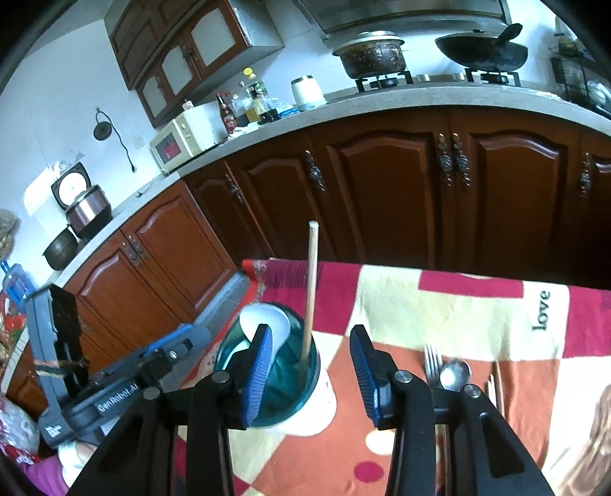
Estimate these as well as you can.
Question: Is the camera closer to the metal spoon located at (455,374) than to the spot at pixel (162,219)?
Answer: yes

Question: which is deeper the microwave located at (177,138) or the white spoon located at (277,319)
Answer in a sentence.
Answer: In terms of distance to the camera, between the microwave located at (177,138) and the white spoon located at (277,319) the larger belongs to the microwave.

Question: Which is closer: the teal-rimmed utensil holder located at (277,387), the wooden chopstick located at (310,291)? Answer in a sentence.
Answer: Between the wooden chopstick located at (310,291) and the teal-rimmed utensil holder located at (277,387), the nearer to the camera turns out to be the wooden chopstick.

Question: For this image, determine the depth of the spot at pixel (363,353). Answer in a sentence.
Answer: The z-distance from the camera to the spot at pixel (363,353) is 3.7 inches.

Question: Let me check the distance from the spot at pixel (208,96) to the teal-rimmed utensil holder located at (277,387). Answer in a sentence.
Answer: Taking depth into account, the spot at pixel (208,96) and the teal-rimmed utensil holder located at (277,387) are 68.6 inches apart.

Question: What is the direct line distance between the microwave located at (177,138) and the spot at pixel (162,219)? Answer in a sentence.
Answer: Measured point to point, the microwave located at (177,138) and the spot at pixel (162,219) are 20.7 inches apart.

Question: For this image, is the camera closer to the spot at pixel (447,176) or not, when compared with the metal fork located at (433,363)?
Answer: no

